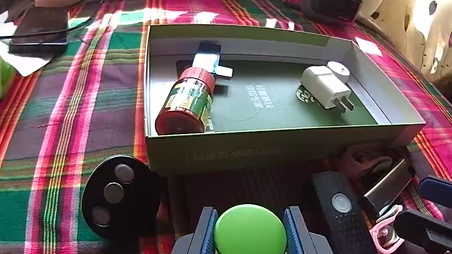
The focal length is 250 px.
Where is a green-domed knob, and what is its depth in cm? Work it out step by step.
Pixel: (249, 240)
Opposite edges: (213, 243), (286, 246)
Size in the image = sqrt((286 - 213)**2 + (246 - 243)**2) = 73 px
Actual size ~ 3.0 cm
Depth = focal length * actual size / size in the image = 250 * 3.0 / 73 = 10.3 cm
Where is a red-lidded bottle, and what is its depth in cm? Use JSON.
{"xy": [188, 104], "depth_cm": 14.7}
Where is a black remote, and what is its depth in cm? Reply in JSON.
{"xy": [344, 219], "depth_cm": 13.4}
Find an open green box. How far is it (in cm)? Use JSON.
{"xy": [282, 153], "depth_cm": 16.5}
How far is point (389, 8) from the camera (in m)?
0.542
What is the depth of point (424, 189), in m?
0.152
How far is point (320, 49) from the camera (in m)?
0.283
